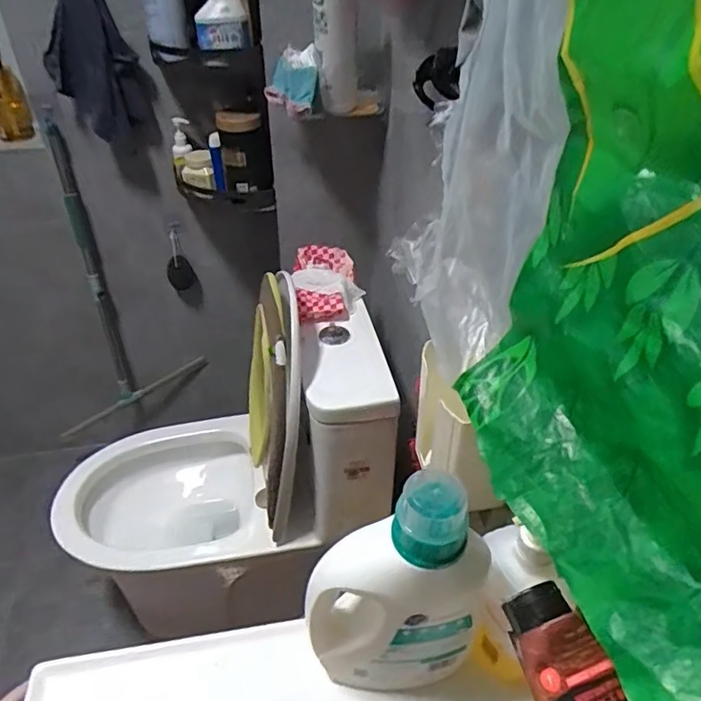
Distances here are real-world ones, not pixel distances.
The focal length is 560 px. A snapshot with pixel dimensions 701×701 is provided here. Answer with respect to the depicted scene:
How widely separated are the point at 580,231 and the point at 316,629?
1.341ft

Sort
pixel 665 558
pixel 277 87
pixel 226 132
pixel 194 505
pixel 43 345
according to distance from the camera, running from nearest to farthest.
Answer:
pixel 665 558, pixel 277 87, pixel 226 132, pixel 194 505, pixel 43 345

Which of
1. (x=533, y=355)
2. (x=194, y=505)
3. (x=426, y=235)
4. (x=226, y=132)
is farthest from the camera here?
(x=194, y=505)

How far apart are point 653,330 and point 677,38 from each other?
7.1cm

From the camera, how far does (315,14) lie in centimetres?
91.4

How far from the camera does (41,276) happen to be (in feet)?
4.201

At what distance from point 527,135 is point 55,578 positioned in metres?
1.608

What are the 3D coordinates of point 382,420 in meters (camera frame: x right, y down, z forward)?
(0.051, 0.113, 0.895)

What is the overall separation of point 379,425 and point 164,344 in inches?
36.12

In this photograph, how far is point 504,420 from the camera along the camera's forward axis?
0.209 metres

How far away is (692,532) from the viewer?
14.4 centimetres

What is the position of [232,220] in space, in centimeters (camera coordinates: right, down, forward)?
(-25.9, -28.5, 122.5)

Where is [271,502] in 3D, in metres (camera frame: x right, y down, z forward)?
(-0.144, 0.279, 1.019)

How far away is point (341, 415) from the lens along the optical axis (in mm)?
862

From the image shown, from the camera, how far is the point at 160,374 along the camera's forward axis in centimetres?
163.0

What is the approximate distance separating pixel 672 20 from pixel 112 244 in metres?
1.438

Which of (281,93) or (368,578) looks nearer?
(368,578)

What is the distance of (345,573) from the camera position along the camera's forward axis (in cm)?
41.7

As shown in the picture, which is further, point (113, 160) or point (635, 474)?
point (113, 160)

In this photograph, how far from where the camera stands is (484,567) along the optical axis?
418mm

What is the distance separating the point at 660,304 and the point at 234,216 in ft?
3.752

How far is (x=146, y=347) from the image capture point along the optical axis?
5.269ft

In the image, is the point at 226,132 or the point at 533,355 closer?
the point at 533,355
